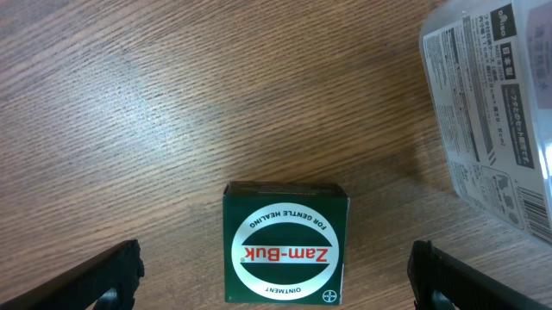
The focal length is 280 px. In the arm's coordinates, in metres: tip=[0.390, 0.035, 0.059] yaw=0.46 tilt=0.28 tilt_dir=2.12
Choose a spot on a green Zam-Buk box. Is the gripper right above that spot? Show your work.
Green Zam-Buk box: at (285, 218)
Where the gripper would land: (277, 206)
Gap right in the image ≈ 0.004 m
Gap up in the image ≈ -0.006 m
Image right, in the arm's axes = (cos(yaw), sin(yaw)) = (cos(0.46), sin(0.46)) = (0.896, 0.444)
Image up, in the arm's axes = (-sin(yaw), cos(yaw)) = (-0.444, 0.896)
Move = gap right × image right + gap up × image up = 0.004 × (0.896, 0.444) + (-0.006) × (-0.444, 0.896) = (0.006, -0.004) m
Goal = tip + move = (0.390, 0.035) + (0.006, -0.004) = (0.396, 0.031) m
Distance to move = √(0.006² + (-0.004)²) = 0.007 m
Lined up (within 0.02 m)? 0.007 < 0.02, so yes
